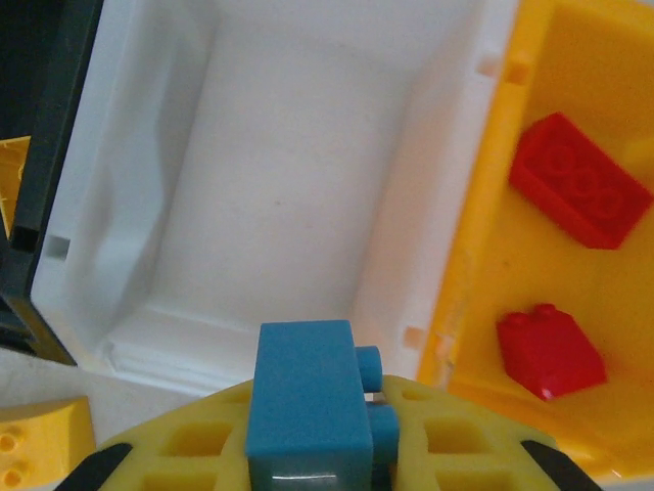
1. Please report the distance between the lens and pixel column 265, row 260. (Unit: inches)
7.8 inches
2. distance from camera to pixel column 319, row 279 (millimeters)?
199 millimeters
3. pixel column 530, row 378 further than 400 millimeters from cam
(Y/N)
N
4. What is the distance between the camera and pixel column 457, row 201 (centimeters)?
12.3 centimeters
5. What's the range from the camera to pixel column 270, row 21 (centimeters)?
19.3 centimeters
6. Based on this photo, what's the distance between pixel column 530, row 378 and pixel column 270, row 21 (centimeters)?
20.9 centimeters
